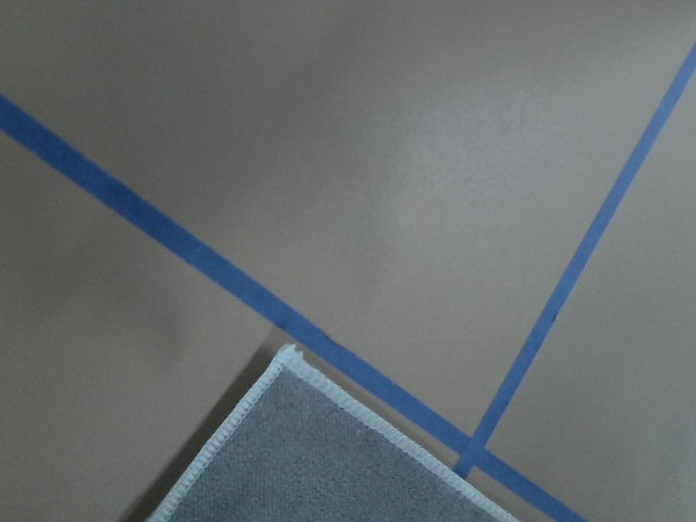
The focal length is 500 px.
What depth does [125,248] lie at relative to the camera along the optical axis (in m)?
0.194

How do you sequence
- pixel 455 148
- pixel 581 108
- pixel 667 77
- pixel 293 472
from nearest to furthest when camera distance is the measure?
pixel 293 472 < pixel 455 148 < pixel 581 108 < pixel 667 77

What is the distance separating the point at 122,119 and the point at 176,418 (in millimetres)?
119

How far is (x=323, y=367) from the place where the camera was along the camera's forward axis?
0.224 m

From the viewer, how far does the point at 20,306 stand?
0.182 meters

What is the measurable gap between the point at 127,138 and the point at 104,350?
81mm

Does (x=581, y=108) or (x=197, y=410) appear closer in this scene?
(x=197, y=410)

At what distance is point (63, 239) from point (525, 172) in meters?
0.213

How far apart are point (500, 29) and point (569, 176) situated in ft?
0.275

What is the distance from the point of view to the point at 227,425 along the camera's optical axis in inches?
8.13

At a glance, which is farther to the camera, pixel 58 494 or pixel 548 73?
pixel 548 73

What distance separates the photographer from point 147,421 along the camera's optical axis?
0.651 feet

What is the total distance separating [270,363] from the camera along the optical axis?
0.216 meters

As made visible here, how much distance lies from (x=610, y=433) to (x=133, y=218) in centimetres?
27.6

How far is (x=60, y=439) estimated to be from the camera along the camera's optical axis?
18.8 centimetres

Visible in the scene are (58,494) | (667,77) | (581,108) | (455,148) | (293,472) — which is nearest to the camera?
(58,494)

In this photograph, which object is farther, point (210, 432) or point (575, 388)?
point (575, 388)

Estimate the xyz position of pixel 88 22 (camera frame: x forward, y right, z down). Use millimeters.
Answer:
(186, -96, -89)

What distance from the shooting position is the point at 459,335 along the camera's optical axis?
0.817 ft

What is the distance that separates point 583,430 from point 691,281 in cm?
11.7

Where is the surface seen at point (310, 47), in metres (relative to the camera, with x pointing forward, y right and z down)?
(0.217, -0.016, -0.093)

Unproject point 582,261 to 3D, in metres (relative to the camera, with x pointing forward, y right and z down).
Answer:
(0.276, 0.128, -0.001)

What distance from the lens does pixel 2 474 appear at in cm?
18.2
